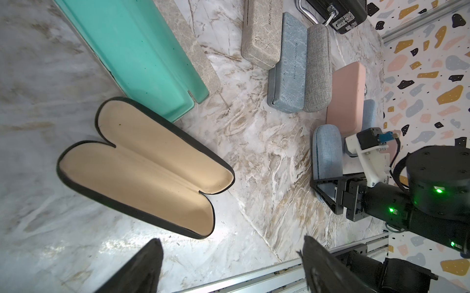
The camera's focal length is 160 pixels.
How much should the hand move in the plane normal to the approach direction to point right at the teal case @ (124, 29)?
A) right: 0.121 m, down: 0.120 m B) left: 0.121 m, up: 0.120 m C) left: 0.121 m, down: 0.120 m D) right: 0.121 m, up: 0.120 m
B) left: 0.121 m, up: 0.120 m
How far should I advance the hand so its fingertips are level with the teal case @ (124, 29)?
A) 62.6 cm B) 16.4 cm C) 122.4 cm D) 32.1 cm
B) 16.4 cm
